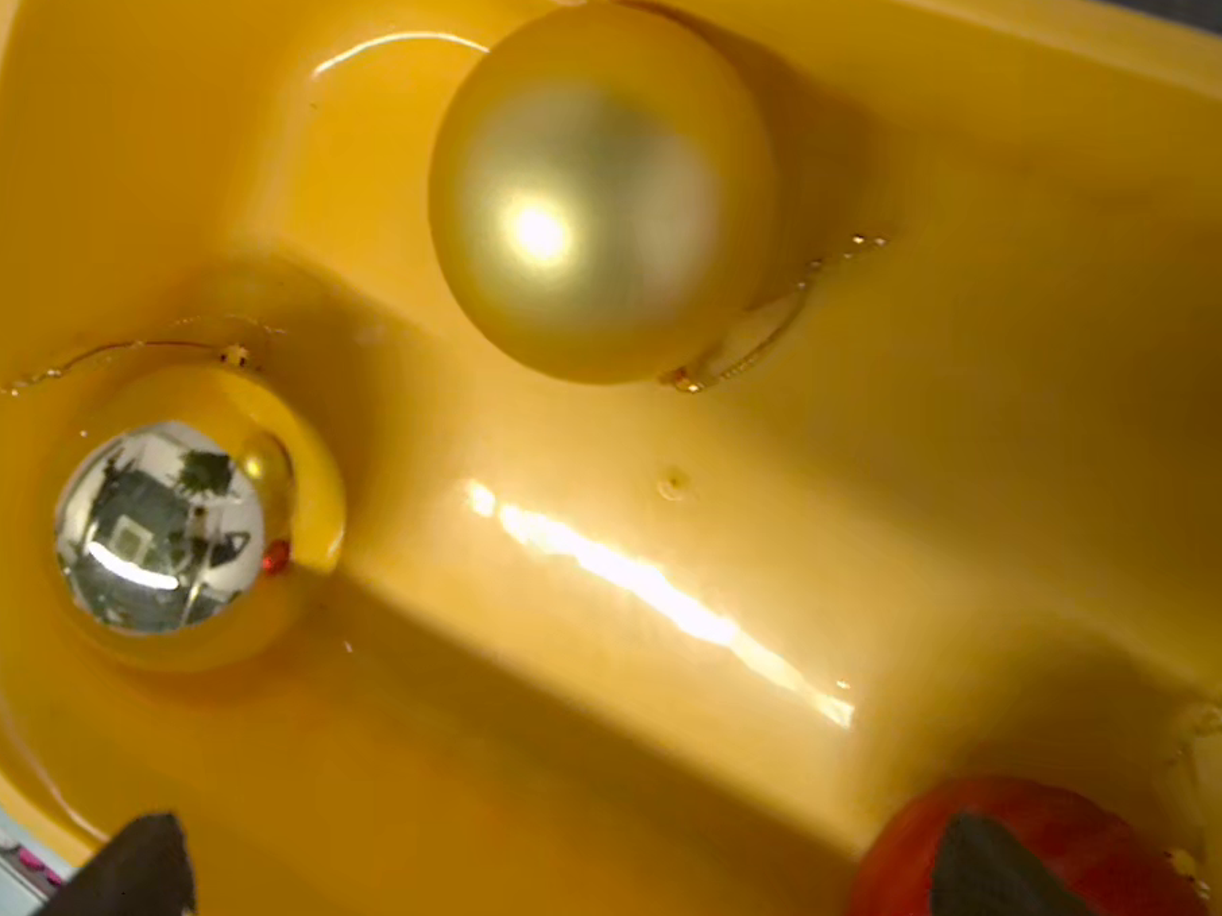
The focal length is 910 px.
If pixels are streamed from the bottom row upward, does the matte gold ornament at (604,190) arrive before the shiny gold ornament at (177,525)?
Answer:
No
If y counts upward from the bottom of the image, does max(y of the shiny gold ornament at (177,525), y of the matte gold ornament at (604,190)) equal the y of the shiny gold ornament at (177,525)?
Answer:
No
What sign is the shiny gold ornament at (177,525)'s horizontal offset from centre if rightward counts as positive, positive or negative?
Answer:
Negative
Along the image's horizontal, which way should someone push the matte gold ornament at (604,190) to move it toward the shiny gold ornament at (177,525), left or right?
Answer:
Left
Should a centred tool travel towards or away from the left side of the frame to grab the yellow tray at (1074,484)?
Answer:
Away from
